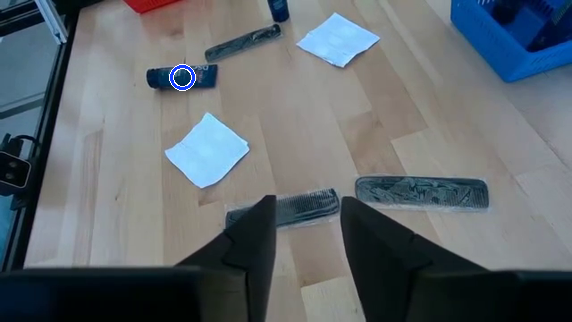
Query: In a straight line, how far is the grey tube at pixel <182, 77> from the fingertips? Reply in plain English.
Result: The gap from the gripper tips to the grey tube at pixel <182, 77> is around 385mm.
